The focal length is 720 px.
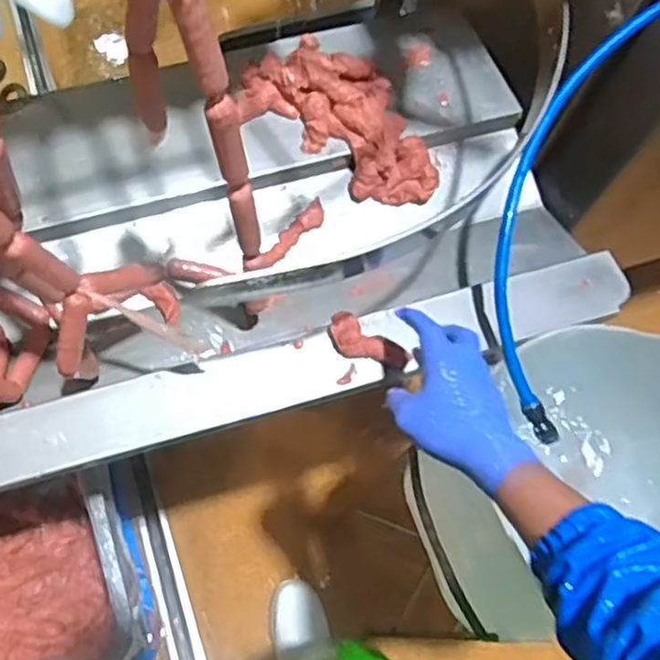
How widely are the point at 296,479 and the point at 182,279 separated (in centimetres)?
73.6

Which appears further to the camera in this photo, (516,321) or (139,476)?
(139,476)

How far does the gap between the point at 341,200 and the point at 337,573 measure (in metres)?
0.831

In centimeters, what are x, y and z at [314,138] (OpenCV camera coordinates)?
(-2.1, -22.9, 86.0)

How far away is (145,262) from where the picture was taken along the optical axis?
0.812 metres

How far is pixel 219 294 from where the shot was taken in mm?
809

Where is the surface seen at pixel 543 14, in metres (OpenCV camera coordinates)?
(0.207, -0.314, 0.748)

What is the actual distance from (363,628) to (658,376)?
0.830 meters

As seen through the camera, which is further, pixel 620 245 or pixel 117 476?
pixel 117 476

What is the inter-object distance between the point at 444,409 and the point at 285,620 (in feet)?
2.705

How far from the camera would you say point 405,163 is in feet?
2.848

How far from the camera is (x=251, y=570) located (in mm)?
1406

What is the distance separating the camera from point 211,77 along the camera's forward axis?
1.538 ft

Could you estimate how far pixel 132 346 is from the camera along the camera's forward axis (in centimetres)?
78.8

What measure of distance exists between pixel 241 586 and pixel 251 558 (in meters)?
0.054

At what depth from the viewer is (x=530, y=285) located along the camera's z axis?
82.5 centimetres

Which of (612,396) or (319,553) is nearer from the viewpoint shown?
(612,396)

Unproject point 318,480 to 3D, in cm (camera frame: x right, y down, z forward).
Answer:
(-3.0, 29.6, 145.2)

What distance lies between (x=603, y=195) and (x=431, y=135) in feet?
1.012

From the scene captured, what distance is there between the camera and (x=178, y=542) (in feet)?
4.598

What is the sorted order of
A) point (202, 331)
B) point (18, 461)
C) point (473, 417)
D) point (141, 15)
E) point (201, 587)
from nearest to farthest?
point (141, 15), point (473, 417), point (18, 461), point (202, 331), point (201, 587)

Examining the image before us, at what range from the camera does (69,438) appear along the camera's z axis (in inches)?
27.55

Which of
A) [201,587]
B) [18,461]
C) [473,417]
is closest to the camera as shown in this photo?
[473,417]
